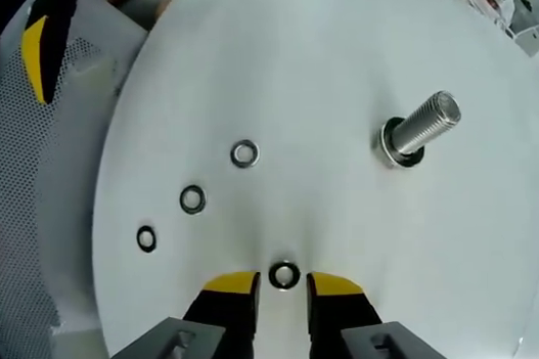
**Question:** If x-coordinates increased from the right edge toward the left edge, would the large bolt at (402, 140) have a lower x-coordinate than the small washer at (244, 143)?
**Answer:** yes

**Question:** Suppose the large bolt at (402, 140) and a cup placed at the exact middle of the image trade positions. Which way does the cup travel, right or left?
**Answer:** right

